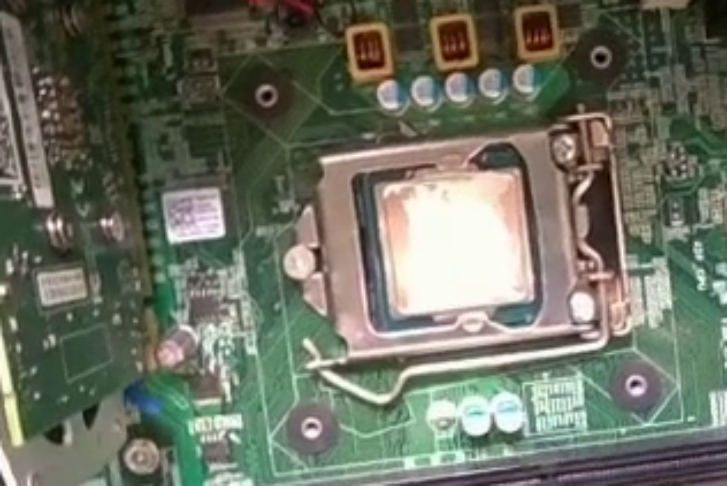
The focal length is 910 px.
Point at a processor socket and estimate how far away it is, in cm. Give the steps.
Pixel: (454, 247)
Opposite edges: (303, 286), (621, 236)
Size in pixels = sqrt((621 - 303)^2 + (286 - 236)^2) = 322 px
Actual size ≈ 7.2 cm
Distance = focal length * actual size / size in pixels = 910 * 7.2 / 322 = 20.3 cm
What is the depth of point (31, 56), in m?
0.155
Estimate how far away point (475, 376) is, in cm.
20.9
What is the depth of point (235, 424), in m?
0.207
